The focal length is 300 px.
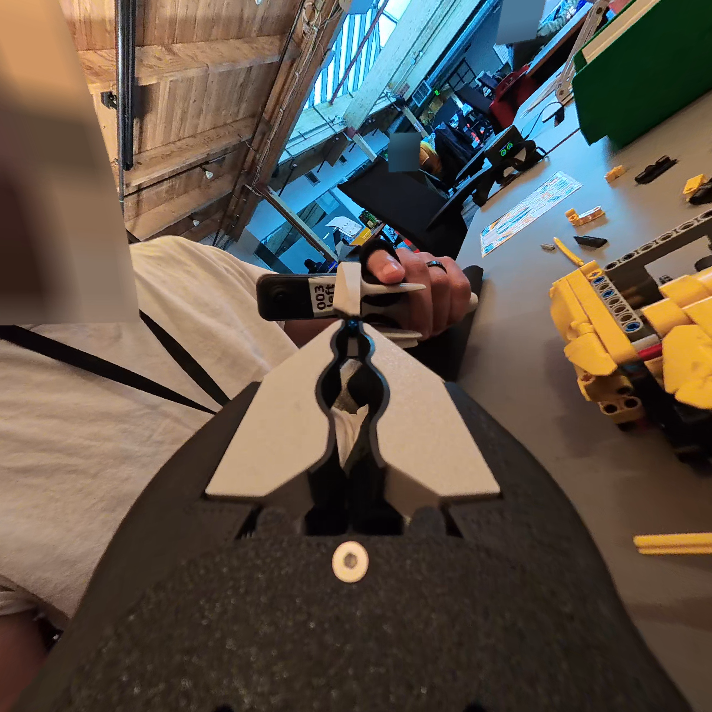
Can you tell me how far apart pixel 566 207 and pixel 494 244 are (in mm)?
99

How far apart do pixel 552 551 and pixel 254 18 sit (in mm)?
5489

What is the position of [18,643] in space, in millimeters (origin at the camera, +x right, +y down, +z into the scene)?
(-221, 188, 196)

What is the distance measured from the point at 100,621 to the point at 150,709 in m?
0.02

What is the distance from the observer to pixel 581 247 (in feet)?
0.93

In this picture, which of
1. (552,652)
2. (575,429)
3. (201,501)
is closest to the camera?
(552,652)

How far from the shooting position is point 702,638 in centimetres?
9.3

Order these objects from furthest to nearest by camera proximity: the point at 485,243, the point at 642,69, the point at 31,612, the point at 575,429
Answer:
1. the point at 485,243
2. the point at 642,69
3. the point at 31,612
4. the point at 575,429

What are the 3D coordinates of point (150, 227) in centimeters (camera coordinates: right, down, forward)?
(-288.6, -179.5, 418.5)

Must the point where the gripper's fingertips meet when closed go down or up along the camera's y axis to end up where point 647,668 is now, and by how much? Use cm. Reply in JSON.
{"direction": "down", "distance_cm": 5.9}

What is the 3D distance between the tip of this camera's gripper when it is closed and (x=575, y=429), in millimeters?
137

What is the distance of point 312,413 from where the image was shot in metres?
0.08

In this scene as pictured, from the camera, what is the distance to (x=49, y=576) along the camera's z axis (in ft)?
0.63

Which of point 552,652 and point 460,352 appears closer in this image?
point 552,652

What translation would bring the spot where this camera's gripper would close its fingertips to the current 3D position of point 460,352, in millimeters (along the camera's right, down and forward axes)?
(106, 11, 149)

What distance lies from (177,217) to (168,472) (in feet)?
18.33

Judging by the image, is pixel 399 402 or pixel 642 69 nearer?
pixel 399 402

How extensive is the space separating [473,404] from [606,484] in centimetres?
10.7

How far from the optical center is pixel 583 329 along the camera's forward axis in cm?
14.9

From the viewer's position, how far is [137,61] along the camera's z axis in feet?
8.76

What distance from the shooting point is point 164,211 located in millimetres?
4371

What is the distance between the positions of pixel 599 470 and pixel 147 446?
308mm

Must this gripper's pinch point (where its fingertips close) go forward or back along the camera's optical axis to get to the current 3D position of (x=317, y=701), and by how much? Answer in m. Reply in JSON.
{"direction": "back", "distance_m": 0.115}

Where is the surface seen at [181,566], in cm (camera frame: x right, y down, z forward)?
(-3.1, 3.7, 5.2)

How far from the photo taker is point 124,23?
2079 millimetres

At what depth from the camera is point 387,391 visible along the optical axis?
9.2 cm

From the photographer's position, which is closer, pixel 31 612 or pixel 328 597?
pixel 328 597
